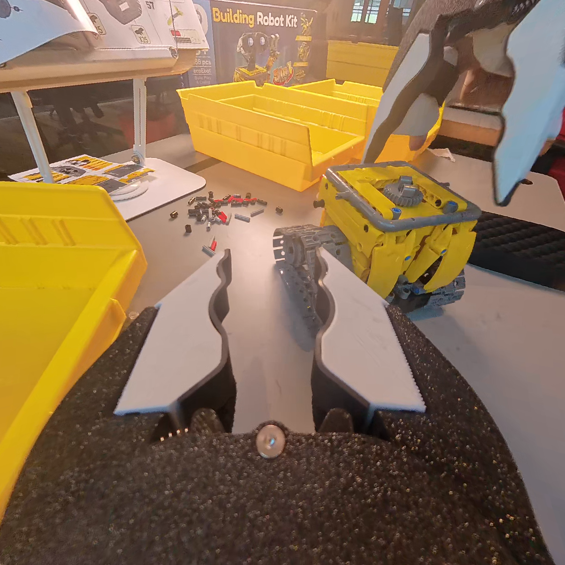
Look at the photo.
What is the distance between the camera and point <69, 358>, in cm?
15.2 cm
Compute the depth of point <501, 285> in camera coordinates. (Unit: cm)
30.4 cm
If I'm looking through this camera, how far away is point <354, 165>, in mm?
222 mm
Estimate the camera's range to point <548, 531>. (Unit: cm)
15.5 cm
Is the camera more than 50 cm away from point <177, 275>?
no
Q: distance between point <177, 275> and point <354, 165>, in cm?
20.6 cm
